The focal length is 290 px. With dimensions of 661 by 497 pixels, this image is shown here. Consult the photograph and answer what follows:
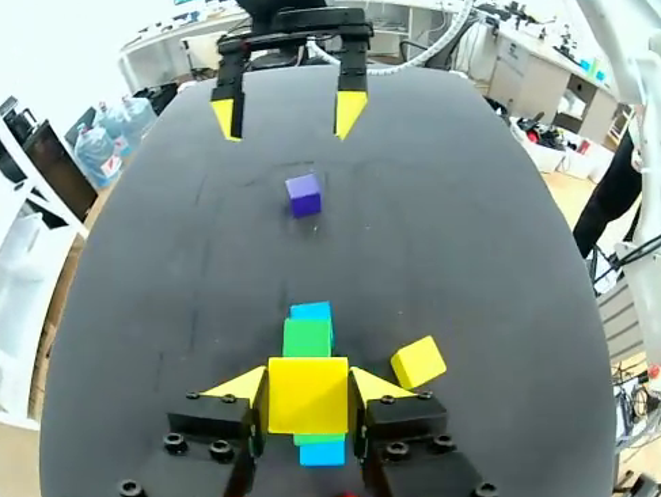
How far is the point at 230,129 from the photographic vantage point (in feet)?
0.699

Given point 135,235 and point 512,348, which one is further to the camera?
point 135,235

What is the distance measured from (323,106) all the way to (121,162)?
192.0 centimetres

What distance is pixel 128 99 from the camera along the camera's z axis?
1.379 m

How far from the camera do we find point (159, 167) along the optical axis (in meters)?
0.375

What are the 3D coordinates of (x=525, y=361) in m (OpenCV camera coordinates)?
(0.190, 0.104, 0.211)

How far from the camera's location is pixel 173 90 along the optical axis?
1.918 m

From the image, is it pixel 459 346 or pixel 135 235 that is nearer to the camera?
pixel 459 346

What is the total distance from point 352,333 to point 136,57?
3.153 m

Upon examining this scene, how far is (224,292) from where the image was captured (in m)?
0.258

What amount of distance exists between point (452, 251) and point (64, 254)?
66.43 inches

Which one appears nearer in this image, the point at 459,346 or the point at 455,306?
the point at 459,346

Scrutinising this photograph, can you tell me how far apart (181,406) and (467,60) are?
110.15 inches

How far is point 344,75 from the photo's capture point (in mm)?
187

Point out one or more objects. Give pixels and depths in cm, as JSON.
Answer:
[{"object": "yellow cube", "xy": [307, 397], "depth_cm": 9.8}]

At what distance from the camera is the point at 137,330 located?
0.233 m

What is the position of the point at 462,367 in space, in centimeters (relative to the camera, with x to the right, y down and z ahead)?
(11.7, 10.1, 21.5)

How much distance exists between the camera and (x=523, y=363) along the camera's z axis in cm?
21.1
